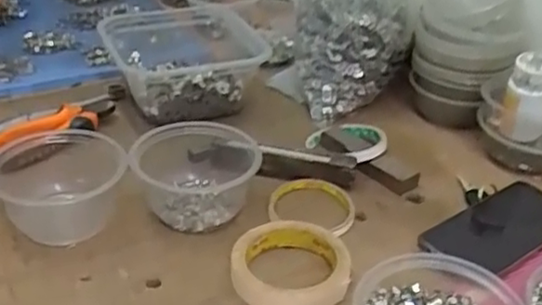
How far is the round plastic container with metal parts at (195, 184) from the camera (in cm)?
61.5
